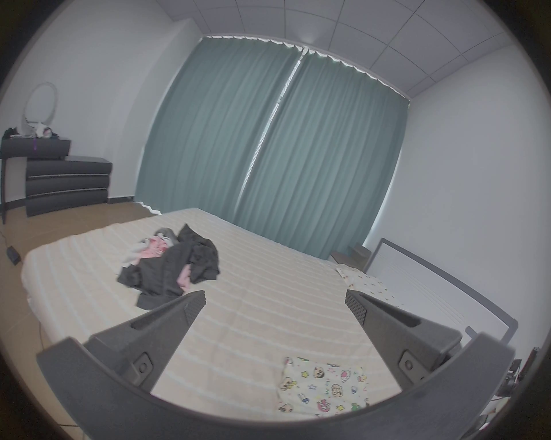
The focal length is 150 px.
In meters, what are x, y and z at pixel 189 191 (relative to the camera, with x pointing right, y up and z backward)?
(-1.077, 0.364, -1.706)

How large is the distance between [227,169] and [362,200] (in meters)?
1.645

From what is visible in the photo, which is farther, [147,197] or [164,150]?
[147,197]

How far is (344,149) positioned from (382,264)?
4.307 ft

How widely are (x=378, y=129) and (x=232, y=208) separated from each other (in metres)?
2.060

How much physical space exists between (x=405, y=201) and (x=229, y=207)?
6.399 feet

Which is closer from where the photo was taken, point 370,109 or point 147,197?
point 370,109

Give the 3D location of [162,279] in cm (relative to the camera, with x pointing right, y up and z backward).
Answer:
(-39.3, -21.1, -42.6)

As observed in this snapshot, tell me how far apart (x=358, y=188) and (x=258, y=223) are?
1.257 meters

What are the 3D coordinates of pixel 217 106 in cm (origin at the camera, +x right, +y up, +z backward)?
(-70.0, 139.1, -148.7)

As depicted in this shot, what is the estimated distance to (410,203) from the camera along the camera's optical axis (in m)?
1.145

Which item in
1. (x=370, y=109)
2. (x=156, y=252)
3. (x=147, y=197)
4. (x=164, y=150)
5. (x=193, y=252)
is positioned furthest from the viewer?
(x=147, y=197)

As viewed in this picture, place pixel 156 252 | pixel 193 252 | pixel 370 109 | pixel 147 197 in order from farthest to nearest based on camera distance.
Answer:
pixel 147 197, pixel 370 109, pixel 193 252, pixel 156 252

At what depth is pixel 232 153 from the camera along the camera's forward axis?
62.65 inches

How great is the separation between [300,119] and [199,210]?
1486 mm

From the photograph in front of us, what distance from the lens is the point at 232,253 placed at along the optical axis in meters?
0.916

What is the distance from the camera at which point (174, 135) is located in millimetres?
1565

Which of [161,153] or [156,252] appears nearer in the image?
[156,252]

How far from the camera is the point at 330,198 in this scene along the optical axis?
1643mm

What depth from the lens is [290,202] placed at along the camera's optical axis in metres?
1.670

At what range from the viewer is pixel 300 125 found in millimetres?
1494

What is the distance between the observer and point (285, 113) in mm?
1475

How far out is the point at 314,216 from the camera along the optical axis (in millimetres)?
1684
